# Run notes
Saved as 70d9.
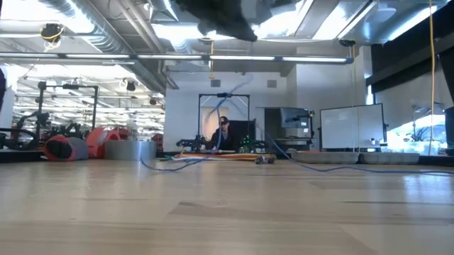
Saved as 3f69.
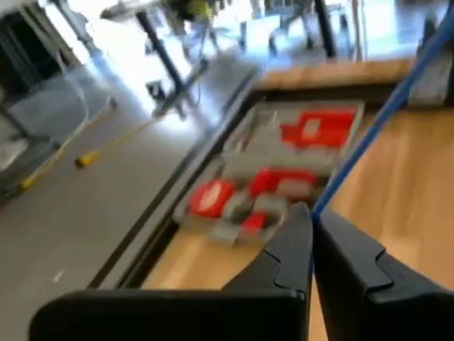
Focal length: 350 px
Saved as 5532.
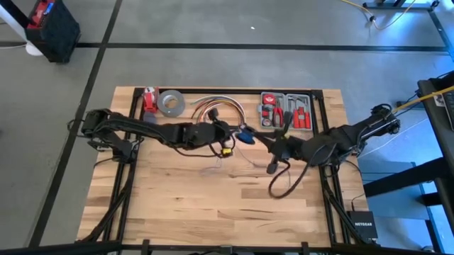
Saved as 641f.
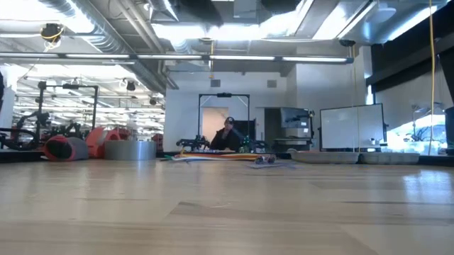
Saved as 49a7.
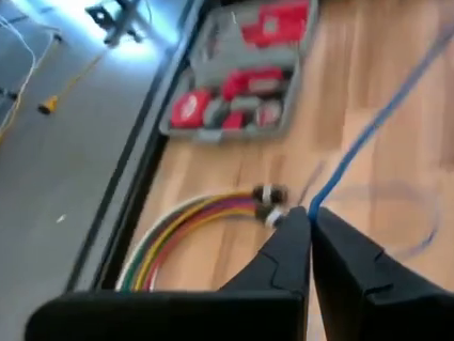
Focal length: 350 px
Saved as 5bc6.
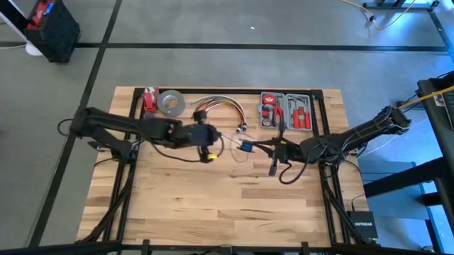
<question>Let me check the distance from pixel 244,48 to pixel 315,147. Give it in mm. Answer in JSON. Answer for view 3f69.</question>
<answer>{"estimate_mm": 2740}</answer>
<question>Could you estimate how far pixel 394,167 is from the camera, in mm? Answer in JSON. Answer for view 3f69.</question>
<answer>{"estimate_mm": 388}</answer>
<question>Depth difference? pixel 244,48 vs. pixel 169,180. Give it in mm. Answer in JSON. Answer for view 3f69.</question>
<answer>{"estimate_mm": 961}</answer>
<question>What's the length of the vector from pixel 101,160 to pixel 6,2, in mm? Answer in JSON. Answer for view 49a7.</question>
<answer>{"estimate_mm": 2989}</answer>
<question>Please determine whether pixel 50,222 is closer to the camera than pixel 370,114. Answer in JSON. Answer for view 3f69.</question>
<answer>{"estimate": false}</answer>
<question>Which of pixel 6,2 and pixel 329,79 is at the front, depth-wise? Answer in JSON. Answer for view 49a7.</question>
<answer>{"estimate": "pixel 329,79"}</answer>
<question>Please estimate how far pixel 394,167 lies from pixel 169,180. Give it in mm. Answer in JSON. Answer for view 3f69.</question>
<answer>{"estimate_mm": 1715}</answer>
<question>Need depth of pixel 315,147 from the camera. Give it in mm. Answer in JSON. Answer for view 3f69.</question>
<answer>{"estimate_mm": 442}</answer>
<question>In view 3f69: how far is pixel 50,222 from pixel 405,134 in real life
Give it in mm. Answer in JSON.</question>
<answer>{"estimate_mm": 2229}</answer>
